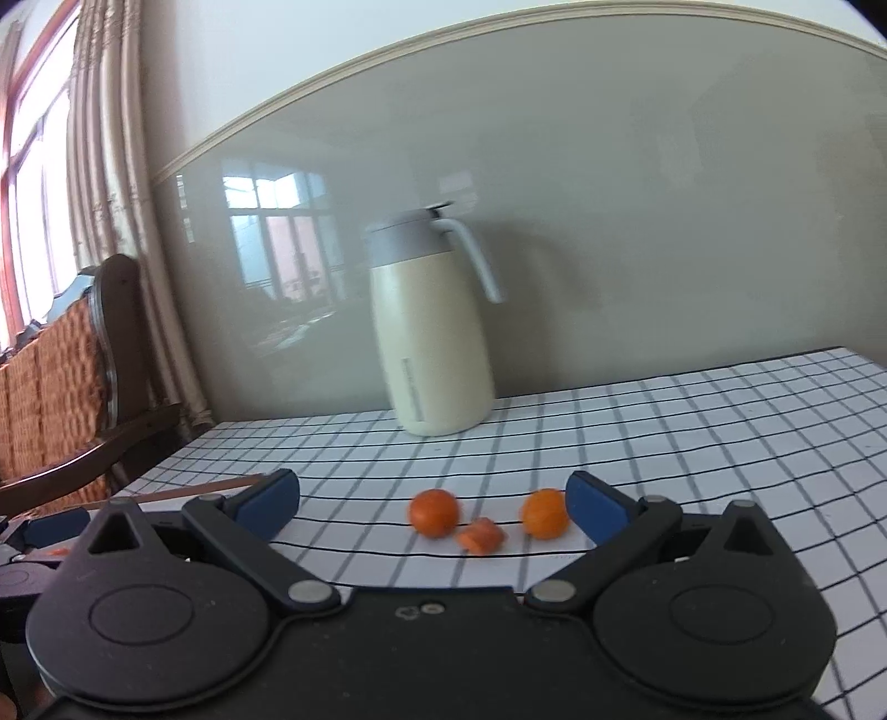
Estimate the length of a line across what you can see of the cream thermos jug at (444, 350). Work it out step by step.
Real span ~ 26.6 cm
Edge pixels: (423, 209), (457, 431)
Span in pixels = sqrt((457 - 423)**2 + (431 - 209)**2) = 225 px
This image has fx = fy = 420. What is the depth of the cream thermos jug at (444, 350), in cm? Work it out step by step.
Depth = focal length * real span / span in pixels = 420 * 26.6 / 225 = 49.7 cm
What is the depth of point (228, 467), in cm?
53.2
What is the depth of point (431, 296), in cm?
46.3
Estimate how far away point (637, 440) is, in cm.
38.0
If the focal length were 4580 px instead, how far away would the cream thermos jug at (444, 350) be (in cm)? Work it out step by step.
Depth = focal length * real span / span in pixels = 4580 * 26.6 / 225 = 541.5 cm
